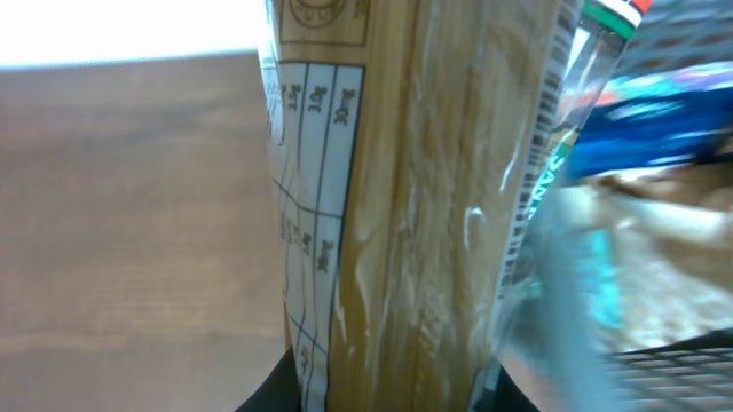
Q: Quick one: the spot at pixel <246, 338> or the spot at pixel <251, 60>, which is farther out from the camera?
A: spot at pixel <251, 60>
Q: depth from camera for the spot at pixel <88, 77>
Give it in cm. Round it. Just the number.
A: 50
Q: Does the spot at pixel <144, 172> lie farther from the camera than the spot at pixel <495, 374>? True or false?
A: True.
Q: please estimate depth for the spot at pixel <93, 210>
Give it in cm. Round it. Just the number.
A: 44
Q: Give me the range from the camera to the spot at pixel <207, 62>. Give it in cm. Round it. Just the number.
A: 50
Q: Between the spot at pixel <207, 62> and the spot at pixel <93, 210>, what's the distance, in cm? Round it. Just the number.
A: 24
